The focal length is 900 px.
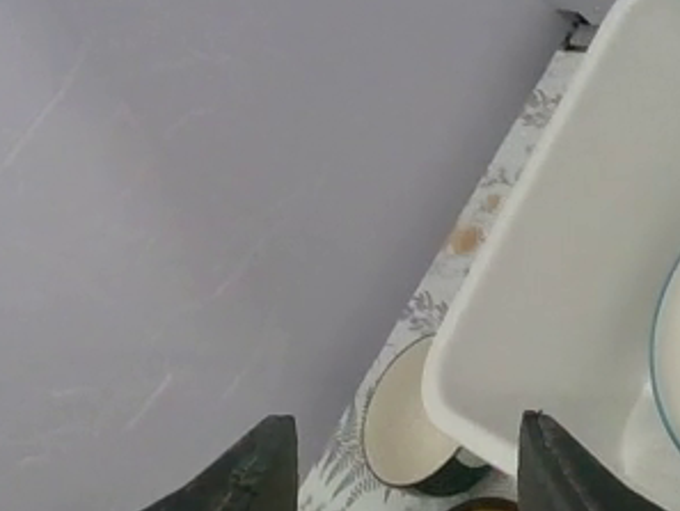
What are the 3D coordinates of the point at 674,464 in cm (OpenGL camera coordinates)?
(18.9, -11.7, -48.7)

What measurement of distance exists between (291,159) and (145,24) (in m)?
0.15

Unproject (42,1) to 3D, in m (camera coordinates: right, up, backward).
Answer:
(-0.201, 0.172, -0.641)

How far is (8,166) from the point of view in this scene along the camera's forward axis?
25.71 inches

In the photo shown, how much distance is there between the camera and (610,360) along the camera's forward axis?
20.34 inches

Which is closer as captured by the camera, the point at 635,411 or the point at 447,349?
the point at 447,349

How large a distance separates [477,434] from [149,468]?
0.42 meters

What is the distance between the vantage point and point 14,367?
686 mm

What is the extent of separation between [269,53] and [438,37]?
0.16m

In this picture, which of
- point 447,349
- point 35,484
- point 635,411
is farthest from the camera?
point 35,484

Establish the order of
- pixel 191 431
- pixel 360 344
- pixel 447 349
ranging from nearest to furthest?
pixel 447 349, pixel 191 431, pixel 360 344

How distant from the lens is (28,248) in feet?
2.20

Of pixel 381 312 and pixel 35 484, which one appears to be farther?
pixel 381 312

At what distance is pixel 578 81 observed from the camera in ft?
1.60

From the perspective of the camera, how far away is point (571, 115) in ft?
1.59

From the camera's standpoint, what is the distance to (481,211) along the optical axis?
2.544 feet

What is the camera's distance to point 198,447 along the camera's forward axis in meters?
0.77

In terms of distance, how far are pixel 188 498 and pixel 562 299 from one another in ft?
1.36

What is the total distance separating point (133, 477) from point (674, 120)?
1.656ft

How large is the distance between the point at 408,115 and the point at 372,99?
0.04 meters

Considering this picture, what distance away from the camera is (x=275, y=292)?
0.77 meters

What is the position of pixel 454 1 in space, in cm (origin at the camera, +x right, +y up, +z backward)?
(9.9, 21.7, -78.2)

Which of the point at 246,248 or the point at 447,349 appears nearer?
the point at 447,349
